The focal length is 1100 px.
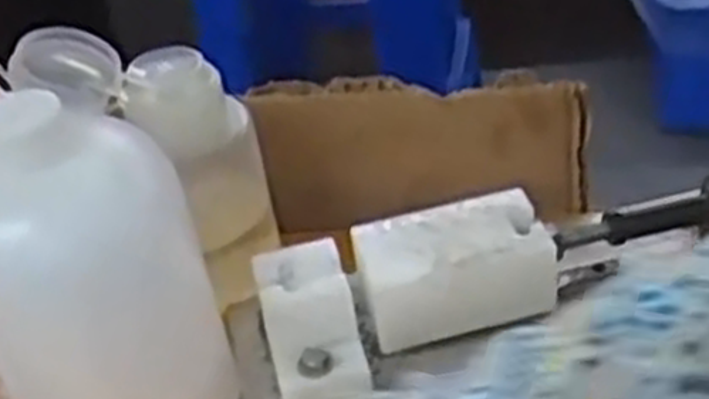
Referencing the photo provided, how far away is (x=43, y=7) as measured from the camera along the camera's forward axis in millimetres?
1807

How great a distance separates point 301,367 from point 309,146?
13.8 centimetres

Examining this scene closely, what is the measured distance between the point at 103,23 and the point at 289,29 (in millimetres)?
300

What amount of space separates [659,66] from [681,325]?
1392 millimetres

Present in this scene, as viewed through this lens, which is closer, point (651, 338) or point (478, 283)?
point (651, 338)

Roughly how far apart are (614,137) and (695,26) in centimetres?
23.8

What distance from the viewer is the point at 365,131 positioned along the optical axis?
50.4cm

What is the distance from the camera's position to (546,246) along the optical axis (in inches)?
16.12

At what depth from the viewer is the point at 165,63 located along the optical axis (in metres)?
0.43

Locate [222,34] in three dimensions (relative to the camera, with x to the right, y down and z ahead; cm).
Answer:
(-21.7, -27.2, 183.7)

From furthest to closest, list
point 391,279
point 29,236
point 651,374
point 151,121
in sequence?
point 151,121
point 391,279
point 29,236
point 651,374

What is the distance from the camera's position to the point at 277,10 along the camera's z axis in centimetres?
174.9

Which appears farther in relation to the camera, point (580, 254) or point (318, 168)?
point (318, 168)

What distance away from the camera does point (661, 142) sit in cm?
170.4

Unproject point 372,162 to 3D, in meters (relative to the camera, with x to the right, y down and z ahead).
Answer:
(0.009, -0.017, 0.507)

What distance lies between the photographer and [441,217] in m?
0.42

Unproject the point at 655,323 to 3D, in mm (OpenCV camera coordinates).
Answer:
(82, 34, 294)

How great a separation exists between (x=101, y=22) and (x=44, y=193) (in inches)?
60.10

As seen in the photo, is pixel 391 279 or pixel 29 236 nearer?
pixel 29 236

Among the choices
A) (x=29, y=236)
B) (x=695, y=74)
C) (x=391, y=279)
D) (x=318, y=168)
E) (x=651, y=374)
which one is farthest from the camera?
(x=695, y=74)

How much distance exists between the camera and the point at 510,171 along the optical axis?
50.1 cm

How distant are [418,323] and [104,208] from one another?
0.12 metres

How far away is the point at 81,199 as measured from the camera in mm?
350
